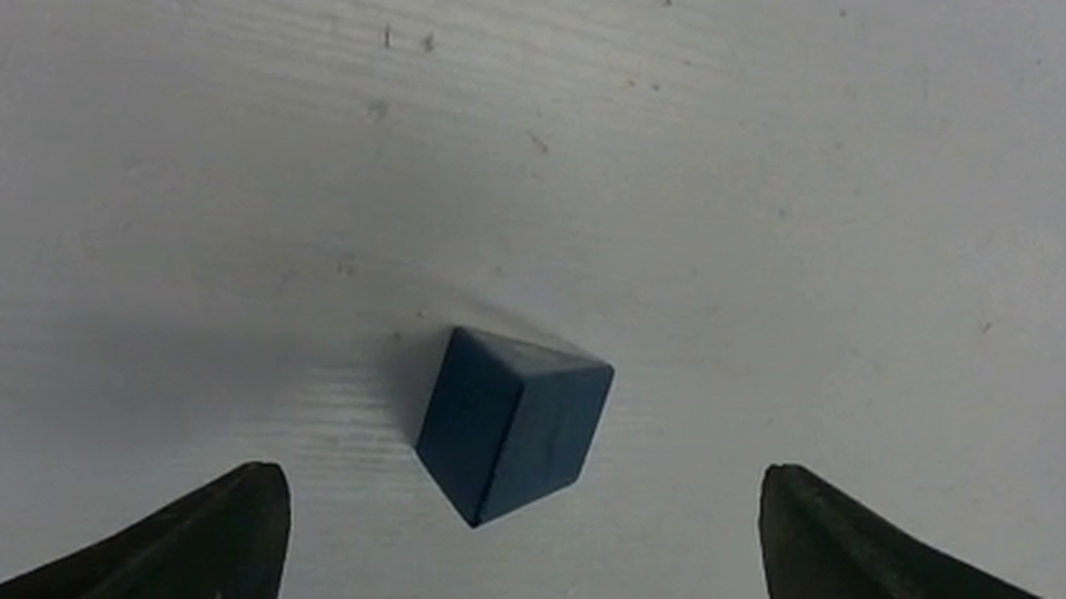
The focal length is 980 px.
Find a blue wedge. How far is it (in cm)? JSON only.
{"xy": [512, 422], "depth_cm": 17.5}
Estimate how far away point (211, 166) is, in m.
0.179
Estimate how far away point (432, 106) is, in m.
0.191
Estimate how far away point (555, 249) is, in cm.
21.0
